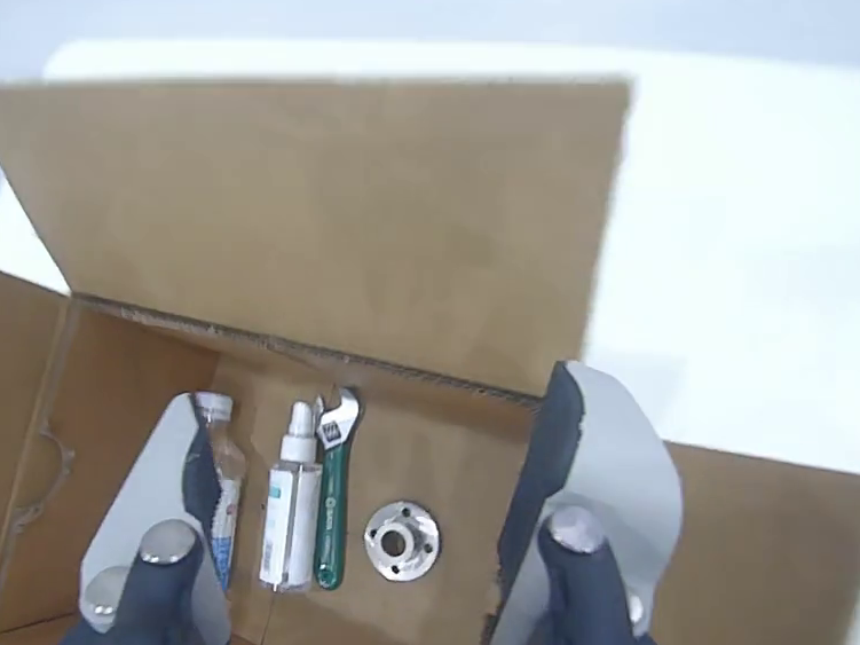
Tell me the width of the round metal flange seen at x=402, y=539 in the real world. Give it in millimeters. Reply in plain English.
The span of the round metal flange seen at x=402, y=539 from edge to edge is 58mm.

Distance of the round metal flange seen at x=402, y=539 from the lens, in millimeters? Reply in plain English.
The round metal flange seen at x=402, y=539 appears at a camera distance of 410mm.

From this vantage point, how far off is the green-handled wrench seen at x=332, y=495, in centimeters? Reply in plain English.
The distance between the lens and the green-handled wrench seen at x=332, y=495 is 42.6cm.

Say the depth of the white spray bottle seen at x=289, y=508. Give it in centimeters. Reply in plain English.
The white spray bottle seen at x=289, y=508 sits 40.7cm from the camera.

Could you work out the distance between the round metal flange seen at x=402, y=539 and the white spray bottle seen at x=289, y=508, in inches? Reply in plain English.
Measured in 3D, the distance from the round metal flange seen at x=402, y=539 to the white spray bottle seen at x=289, y=508 is 3.5in.

